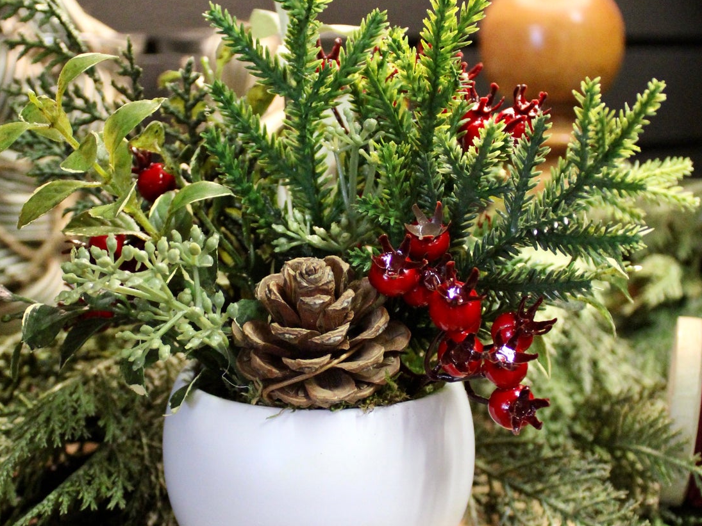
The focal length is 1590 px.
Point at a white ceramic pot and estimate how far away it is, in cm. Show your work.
Location: (320, 498)
Opposite edges: (170, 500), (468, 493)
Size in the image = √((468 − 170)² + (500 − 493)²) = 298 px
Real size ≈ 9.7 cm
Distance from the camera = focal length × real size / size in the image = 1590 × 9.7 / 298 = 51.8 cm
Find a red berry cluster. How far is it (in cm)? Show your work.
Location: (463, 320)
Opposite edges: (384, 234), (539, 427)
Size in the image = √((539 − 384)² + (427 − 234)²) = 248 px
Real size ≈ 7.8 cm
Distance from the camera = focal length × real size / size in the image = 1590 × 7.8 / 248 = 50.0 cm
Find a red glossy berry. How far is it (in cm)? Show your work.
Location: (456, 304)
Opposite edges: (452, 263), (452, 330)
Size in the image = 330 − 263 = 67 px
Real size ≈ 2.1 cm
Distance from the camera = focal length × real size / size in the image = 1590 × 2.1 / 67 = 49.8 cm
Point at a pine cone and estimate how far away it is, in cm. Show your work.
Location: (319, 336)
Opposite edges: (232, 332), (407, 343)
Size in the image = √((407 − 232)² + (343 − 332)²) = 175 px
Real size ≈ 5.5 cm
Distance from the camera = focal length × real size / size in the image = 1590 × 5.5 / 175 = 50.0 cm
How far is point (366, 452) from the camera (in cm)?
50.4
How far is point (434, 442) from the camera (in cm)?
51.9
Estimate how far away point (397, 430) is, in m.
0.510
